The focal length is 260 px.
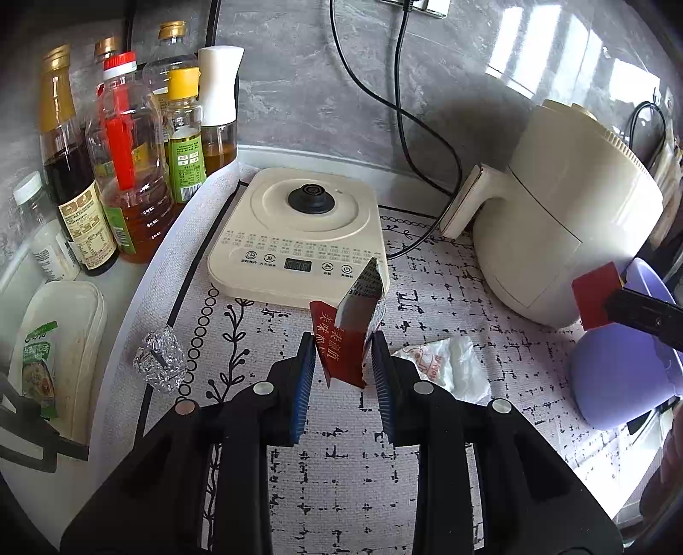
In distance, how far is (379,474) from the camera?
0.485 ft

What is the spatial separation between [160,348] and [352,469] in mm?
157

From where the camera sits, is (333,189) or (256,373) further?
(333,189)

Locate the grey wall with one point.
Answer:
[534,86]

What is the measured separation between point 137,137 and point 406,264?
1.032 feet

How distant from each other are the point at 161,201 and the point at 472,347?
33.7cm

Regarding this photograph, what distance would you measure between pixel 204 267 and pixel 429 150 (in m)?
0.338

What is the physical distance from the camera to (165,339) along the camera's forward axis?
14.8 centimetres

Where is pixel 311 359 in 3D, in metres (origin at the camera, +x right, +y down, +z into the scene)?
(-0.013, 0.037, 0.108)

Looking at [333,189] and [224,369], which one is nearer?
[224,369]

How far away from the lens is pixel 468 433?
0.061 m

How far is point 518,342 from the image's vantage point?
0.256 m

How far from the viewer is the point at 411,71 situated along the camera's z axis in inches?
10.23

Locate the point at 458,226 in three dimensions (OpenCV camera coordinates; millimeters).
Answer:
(151, -61, 311)

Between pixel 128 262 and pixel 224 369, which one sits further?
pixel 128 262

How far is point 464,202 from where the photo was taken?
0.934 feet

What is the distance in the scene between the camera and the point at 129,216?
0.185m

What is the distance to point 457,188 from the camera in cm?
29.0
